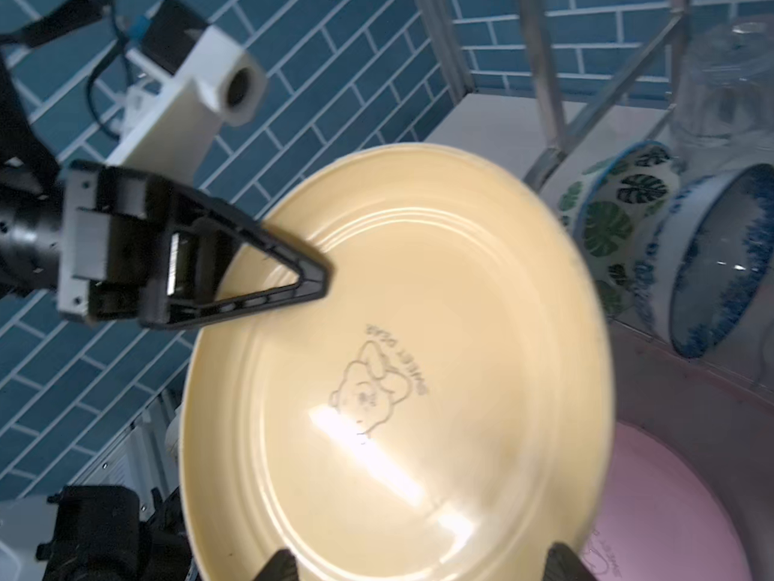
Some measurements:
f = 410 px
(1) Which direction, right or left, gets the yellow plate at column 398, row 419 over to the pink plate at column 662, row 554?
Solution: right
(2) The yellow plate at column 398, row 419 doesn't move, so does the pink plate at column 662, row 554 have to travel farther from the camera or closer to the camera to get to it?
Solution: closer
(3) Answer down or up: on screen, which way is the pink plate at column 662, row 554 from the yellow plate at column 398, row 419?
Solution: down
